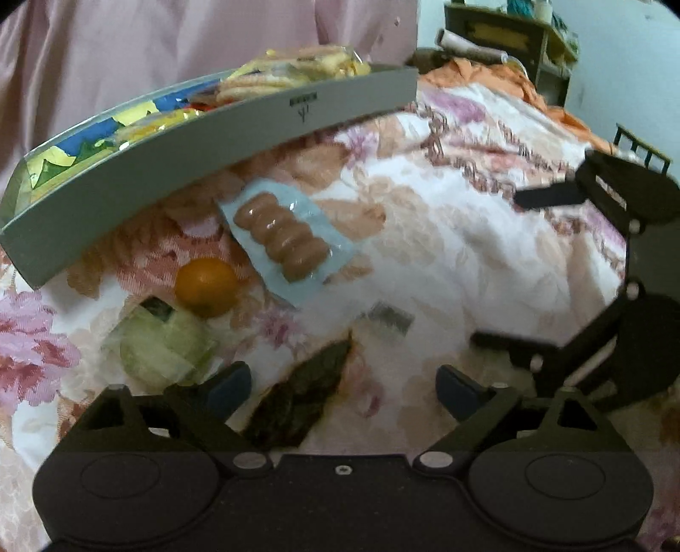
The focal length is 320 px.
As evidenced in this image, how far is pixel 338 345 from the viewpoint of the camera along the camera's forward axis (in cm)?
16.3

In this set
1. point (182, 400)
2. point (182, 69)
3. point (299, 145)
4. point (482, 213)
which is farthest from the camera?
point (182, 69)

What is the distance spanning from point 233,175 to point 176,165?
66 mm

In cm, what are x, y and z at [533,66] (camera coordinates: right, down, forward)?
(61.7, -73.8, 69.7)

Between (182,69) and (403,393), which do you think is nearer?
(403,393)

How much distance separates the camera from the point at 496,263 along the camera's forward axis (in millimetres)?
224

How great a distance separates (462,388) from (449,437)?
52 mm

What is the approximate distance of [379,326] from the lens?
178 mm

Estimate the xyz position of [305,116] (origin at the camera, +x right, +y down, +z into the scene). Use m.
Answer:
(-0.024, -0.113, 0.179)

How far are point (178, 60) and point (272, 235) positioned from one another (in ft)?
1.270

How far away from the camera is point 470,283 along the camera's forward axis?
0.207m

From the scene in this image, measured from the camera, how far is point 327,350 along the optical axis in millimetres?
160

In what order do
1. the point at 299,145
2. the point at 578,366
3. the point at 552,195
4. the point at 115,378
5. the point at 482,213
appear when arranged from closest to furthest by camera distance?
the point at 578,366
the point at 115,378
the point at 552,195
the point at 299,145
the point at 482,213

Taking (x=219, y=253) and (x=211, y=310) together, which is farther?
(x=219, y=253)

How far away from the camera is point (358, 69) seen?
23.9cm

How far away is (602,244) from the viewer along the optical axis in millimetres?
246

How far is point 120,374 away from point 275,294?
0.348 ft

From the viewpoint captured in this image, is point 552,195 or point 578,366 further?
point 552,195

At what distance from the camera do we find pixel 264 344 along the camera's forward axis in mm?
165

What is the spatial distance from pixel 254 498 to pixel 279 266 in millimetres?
155

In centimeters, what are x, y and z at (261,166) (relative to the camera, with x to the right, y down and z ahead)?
(-5.8, -8.8, 20.4)

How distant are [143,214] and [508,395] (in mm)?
204

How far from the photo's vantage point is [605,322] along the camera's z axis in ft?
0.360
